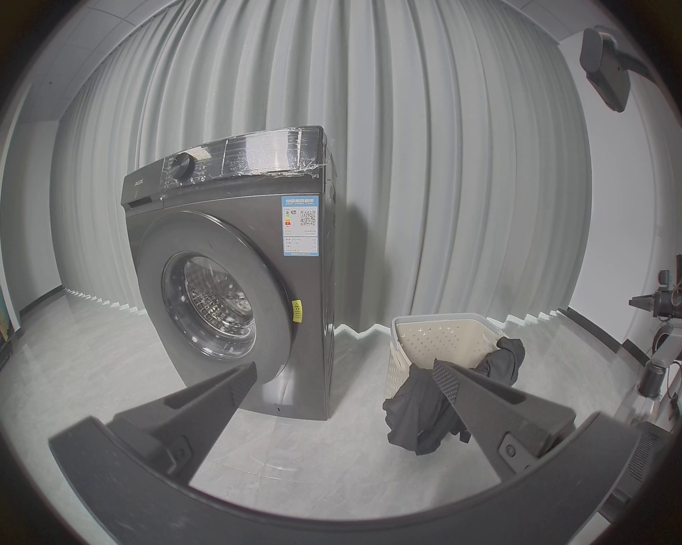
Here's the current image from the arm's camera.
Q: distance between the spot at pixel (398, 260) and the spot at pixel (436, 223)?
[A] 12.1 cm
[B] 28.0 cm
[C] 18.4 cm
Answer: B
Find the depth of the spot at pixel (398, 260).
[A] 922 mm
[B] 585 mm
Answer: A
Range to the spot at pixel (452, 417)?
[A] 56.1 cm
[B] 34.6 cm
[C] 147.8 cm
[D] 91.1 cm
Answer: B
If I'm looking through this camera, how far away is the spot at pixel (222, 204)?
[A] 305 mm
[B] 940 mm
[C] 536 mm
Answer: A
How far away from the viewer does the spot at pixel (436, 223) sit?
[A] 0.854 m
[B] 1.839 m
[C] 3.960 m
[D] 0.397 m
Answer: A
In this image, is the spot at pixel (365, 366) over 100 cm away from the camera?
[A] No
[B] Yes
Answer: A
